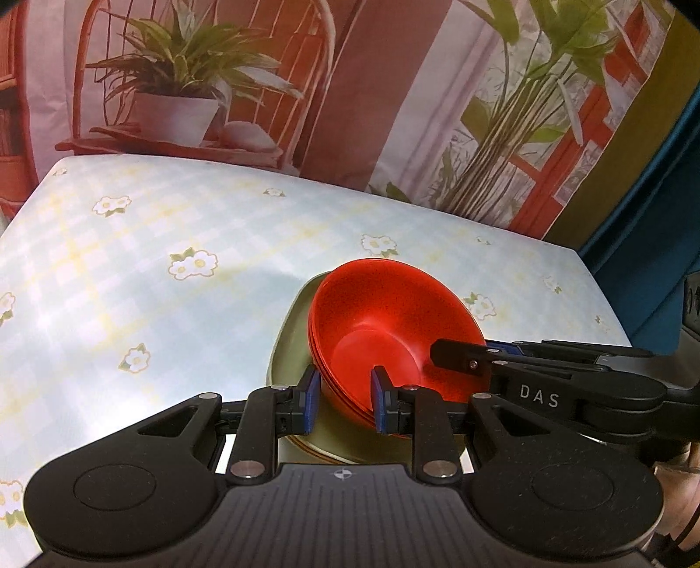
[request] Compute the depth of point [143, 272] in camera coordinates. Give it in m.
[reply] Around 0.252 metres
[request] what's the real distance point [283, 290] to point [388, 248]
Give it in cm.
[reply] Around 14.6 centimetres
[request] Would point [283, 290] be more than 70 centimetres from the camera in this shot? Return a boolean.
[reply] False
